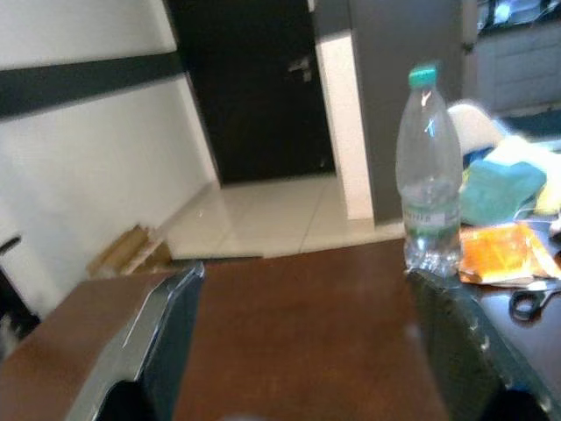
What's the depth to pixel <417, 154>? Around 447 millimetres.
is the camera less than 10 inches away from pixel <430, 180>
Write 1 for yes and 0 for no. 0
